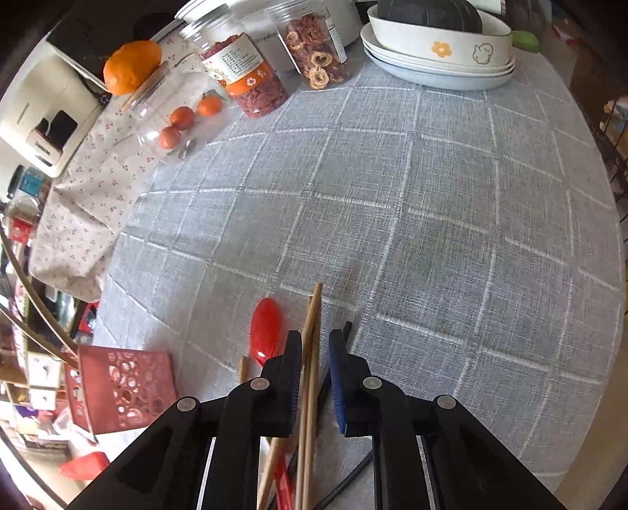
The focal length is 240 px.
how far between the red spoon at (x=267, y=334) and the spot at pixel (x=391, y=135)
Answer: ~178 millimetres
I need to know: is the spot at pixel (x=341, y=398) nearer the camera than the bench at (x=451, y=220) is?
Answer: yes
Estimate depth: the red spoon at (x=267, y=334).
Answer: ~154 millimetres
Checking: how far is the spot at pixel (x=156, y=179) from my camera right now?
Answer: ~284 millimetres
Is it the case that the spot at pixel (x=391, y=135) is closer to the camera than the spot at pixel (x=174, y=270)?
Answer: yes
